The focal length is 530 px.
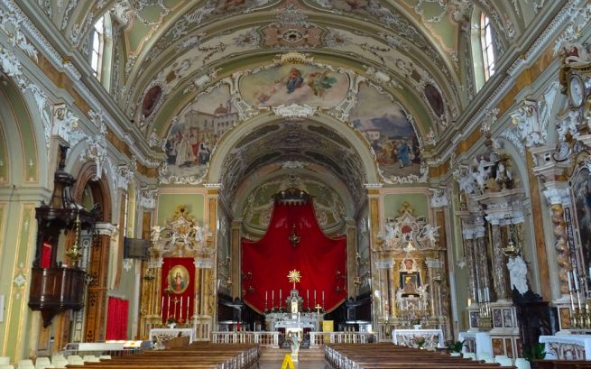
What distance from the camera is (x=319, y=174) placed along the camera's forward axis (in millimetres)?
28670

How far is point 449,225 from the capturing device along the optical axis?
1906cm

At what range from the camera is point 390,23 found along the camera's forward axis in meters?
16.7

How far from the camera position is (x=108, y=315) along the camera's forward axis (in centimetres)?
1486

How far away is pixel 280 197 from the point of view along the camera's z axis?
29.3m

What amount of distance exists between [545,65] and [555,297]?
4.84 metres

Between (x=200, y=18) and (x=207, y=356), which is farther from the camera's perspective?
(x=200, y=18)

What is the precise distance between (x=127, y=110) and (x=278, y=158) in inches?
454

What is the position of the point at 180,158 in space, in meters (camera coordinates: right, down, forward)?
(-4.55, -1.04, 20.85)

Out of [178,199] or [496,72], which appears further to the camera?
[178,199]

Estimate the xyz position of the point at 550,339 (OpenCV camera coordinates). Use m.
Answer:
(4.73, 2.88, 9.77)

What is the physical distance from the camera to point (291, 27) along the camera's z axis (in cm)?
1809

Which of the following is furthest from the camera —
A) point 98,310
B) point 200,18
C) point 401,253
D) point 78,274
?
point 401,253

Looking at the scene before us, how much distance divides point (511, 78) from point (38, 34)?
416 inches

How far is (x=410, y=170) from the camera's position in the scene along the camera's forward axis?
20820 mm

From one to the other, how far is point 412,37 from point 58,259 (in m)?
12.2

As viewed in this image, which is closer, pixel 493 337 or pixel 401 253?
pixel 493 337

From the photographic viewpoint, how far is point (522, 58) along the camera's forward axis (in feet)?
39.2

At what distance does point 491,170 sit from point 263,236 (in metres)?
17.1

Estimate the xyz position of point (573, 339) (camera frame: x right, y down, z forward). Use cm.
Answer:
(471, 263, 895)

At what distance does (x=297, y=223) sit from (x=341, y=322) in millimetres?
5907

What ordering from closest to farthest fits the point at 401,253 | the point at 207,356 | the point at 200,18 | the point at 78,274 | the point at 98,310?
the point at 207,356
the point at 78,274
the point at 98,310
the point at 200,18
the point at 401,253

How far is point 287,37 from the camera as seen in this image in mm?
18755
